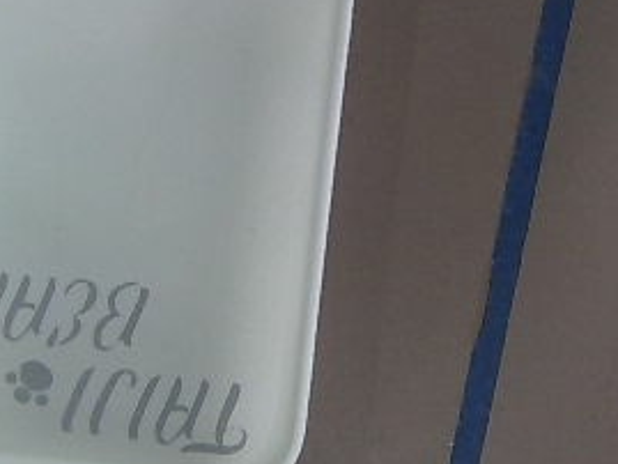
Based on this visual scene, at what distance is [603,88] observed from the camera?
35.9 centimetres

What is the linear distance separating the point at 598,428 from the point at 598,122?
10.5 cm

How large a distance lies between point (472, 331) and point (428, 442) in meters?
0.041

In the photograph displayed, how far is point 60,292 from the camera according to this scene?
1.205 feet

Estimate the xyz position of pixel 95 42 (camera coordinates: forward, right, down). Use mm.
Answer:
(359, -73, -65)

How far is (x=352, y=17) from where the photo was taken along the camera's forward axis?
0.356 metres

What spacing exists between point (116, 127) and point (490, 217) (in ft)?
0.432

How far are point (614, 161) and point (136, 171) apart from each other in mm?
163

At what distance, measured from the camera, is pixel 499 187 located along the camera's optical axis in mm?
362

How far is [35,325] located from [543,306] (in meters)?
0.174

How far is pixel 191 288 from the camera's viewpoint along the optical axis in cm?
36.6

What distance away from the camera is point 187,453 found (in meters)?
0.370

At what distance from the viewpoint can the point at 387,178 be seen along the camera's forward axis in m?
0.362

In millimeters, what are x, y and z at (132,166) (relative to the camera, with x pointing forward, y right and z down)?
(363, -61, -23)

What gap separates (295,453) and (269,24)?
0.479 feet

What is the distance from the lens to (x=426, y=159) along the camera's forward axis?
1.186ft

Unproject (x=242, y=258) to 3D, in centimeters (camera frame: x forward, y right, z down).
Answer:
(36.5, -2.3, 0.9)

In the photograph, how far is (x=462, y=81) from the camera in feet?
1.178
